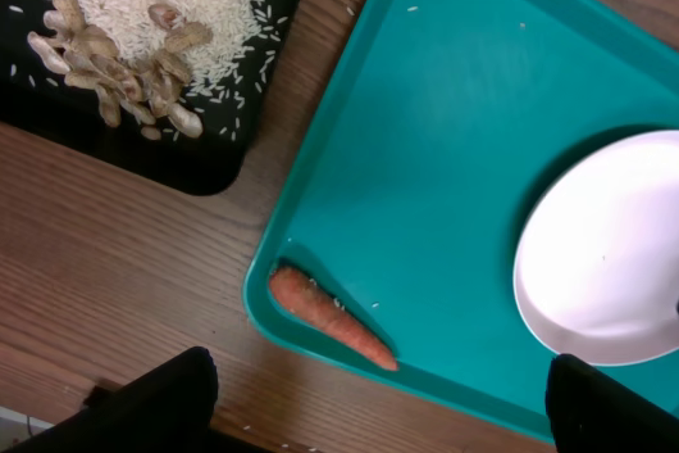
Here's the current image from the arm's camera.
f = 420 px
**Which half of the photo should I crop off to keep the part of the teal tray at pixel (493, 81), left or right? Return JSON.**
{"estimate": "left"}

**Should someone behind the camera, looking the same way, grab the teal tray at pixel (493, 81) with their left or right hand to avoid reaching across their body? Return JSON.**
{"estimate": "right"}

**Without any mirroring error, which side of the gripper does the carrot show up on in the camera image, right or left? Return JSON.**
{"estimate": "left"}

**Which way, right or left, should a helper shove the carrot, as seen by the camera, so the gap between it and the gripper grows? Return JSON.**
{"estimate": "left"}

